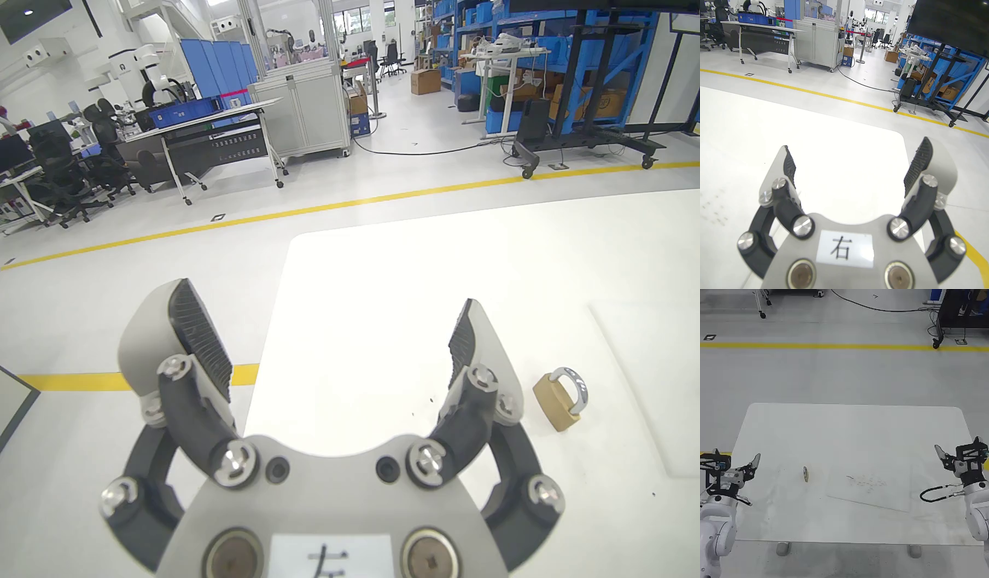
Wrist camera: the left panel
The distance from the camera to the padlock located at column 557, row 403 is 23 centimetres.
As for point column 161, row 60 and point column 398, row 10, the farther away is point column 398, row 10.
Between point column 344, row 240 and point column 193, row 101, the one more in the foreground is point column 344, row 240.
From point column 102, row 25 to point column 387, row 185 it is 483 centimetres.
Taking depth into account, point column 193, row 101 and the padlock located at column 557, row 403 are 281 centimetres apart.
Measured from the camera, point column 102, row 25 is 317 centimetres away.
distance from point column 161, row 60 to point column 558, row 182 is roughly 370 centimetres
